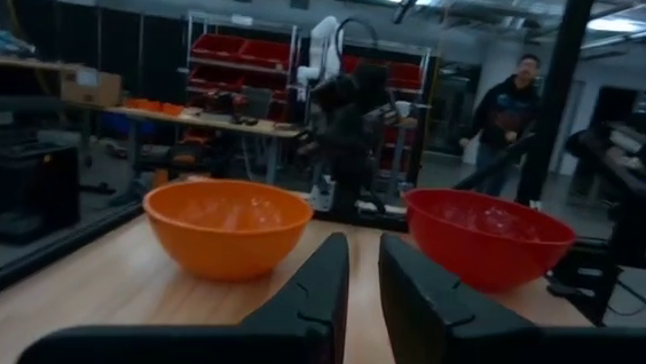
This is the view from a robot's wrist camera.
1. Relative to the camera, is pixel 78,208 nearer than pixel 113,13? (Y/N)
Y
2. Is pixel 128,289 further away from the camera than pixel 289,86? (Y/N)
N
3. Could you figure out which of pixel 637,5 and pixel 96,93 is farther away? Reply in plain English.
From the camera's viewpoint, the farther of pixel 637,5 and pixel 96,93 is pixel 637,5.
